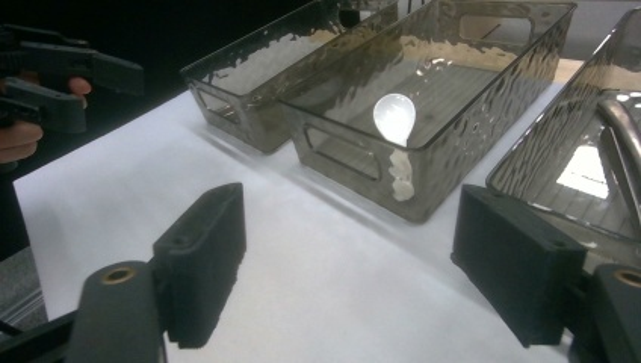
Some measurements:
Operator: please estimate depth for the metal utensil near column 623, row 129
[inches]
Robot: 10.8 in
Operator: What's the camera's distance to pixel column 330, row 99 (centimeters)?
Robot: 34.4 cm
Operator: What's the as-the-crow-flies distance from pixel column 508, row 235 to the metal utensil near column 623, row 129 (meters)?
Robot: 0.295 m
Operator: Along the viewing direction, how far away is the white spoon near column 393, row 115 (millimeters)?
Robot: 338 mm
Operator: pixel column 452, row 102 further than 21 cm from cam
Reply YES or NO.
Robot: YES
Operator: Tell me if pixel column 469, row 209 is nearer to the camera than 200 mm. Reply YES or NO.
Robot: YES
